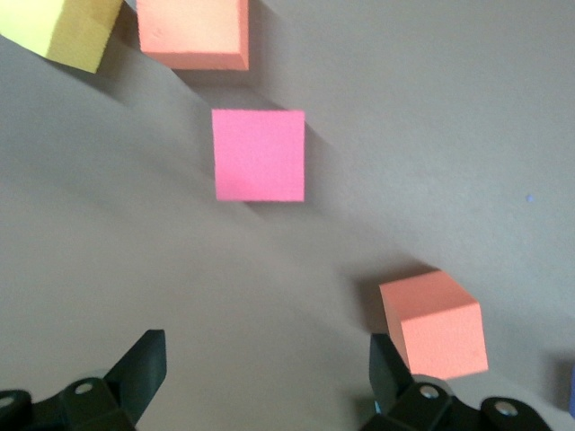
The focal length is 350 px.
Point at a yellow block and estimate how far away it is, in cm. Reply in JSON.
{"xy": [68, 31], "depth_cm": 22.1}
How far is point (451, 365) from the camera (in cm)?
26.8
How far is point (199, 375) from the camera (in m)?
0.338
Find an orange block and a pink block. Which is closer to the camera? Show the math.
Orange block: at (434, 318), depth ≈ 25.8 cm
Pink block: at (258, 144), depth ≈ 22.6 cm
Depths: 22.6 < 25.8
Answer: pink block
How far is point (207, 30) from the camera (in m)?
0.210
